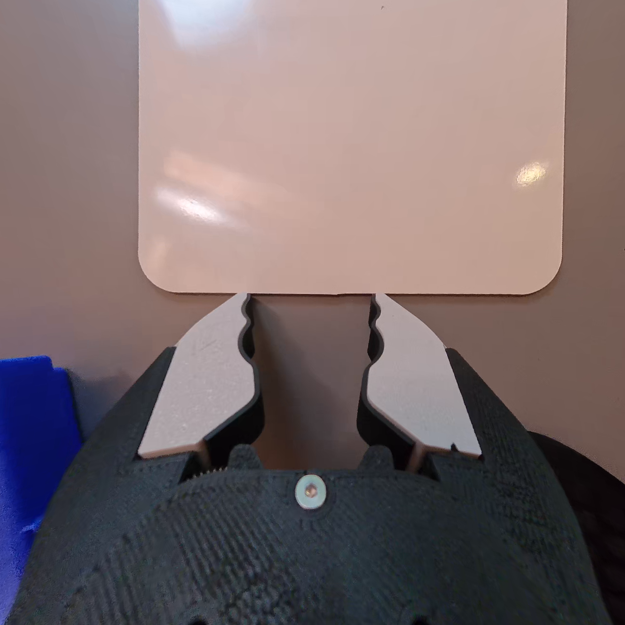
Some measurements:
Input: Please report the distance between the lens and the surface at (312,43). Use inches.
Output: 5.6
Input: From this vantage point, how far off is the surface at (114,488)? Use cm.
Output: 5.4
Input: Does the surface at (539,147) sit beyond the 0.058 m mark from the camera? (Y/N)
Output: Y.
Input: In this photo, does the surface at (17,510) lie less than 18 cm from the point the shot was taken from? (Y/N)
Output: Y.
